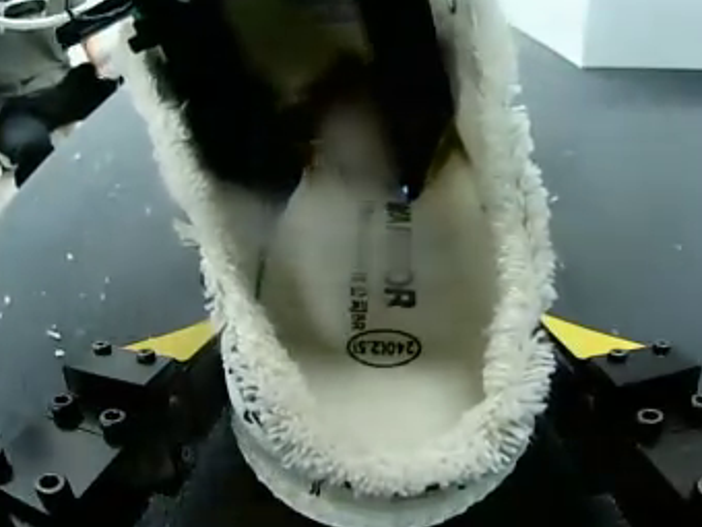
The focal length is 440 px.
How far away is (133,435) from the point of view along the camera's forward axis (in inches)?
2.72

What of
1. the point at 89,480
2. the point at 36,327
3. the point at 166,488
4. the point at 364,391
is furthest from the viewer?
the point at 36,327

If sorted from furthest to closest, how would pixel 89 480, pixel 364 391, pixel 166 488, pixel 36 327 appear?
pixel 36 327 → pixel 364 391 → pixel 166 488 → pixel 89 480

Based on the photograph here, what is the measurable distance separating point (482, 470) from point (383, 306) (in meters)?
0.053

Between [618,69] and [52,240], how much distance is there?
0.419 m

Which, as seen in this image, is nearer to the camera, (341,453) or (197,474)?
(341,453)

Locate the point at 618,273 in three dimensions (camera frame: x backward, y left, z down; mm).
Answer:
(-141, -98, 8)

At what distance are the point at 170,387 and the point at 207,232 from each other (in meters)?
0.038

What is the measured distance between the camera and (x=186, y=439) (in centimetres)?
8.6

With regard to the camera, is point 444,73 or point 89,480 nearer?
point 89,480

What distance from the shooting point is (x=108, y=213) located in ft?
0.618

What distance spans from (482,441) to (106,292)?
0.141m

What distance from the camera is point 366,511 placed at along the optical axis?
0.080 meters

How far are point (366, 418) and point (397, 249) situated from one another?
0.054 meters

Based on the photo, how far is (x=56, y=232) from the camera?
0.587 feet

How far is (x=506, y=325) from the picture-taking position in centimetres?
8.4

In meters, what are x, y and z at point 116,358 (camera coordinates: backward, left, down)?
(-0.083, 0.050, 0.022)

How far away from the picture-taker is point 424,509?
0.079 metres

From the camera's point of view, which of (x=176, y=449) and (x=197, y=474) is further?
(x=197, y=474)

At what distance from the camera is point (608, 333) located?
0.405 feet

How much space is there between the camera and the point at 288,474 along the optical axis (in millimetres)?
83

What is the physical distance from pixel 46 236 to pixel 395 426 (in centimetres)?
18.6

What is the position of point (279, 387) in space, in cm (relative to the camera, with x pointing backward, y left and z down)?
(-8.3, 1.4, 2.5)
